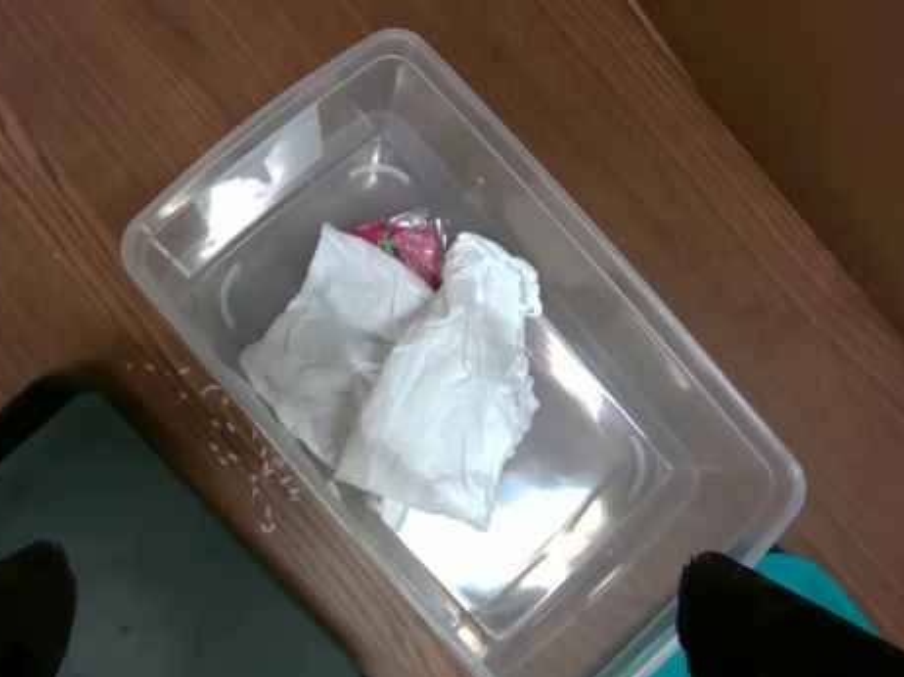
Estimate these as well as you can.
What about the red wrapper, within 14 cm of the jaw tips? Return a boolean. false
